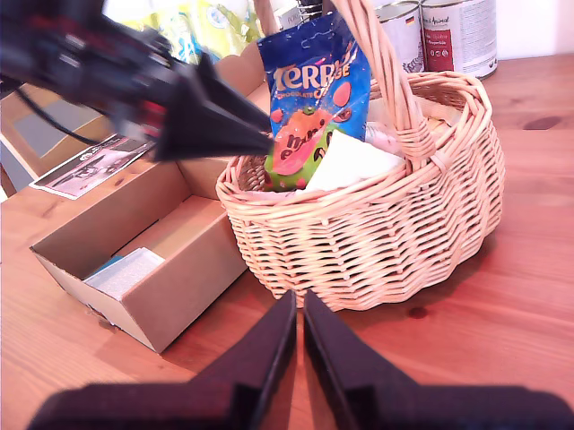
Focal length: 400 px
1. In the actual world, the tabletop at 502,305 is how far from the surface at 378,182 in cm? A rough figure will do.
13
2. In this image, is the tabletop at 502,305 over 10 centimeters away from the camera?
Yes.
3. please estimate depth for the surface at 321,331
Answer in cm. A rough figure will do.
10
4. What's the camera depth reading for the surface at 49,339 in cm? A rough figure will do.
41
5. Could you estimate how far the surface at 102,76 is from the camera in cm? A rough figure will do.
25
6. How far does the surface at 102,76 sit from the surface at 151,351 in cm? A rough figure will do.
23
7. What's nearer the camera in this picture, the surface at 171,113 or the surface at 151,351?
surface at 171,113
